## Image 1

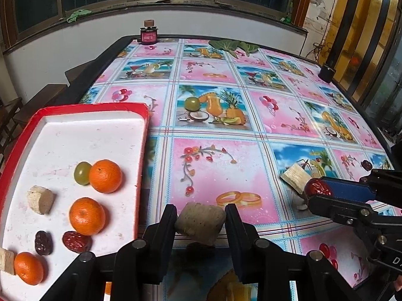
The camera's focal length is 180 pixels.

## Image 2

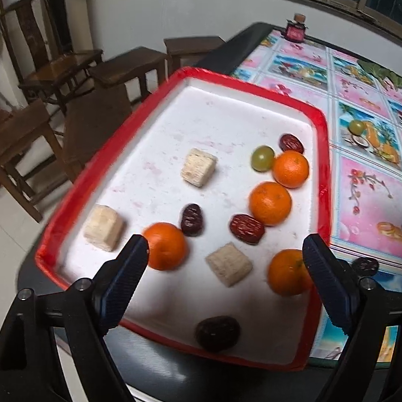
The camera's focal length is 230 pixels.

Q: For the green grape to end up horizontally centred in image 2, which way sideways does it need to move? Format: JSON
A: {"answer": "left"}
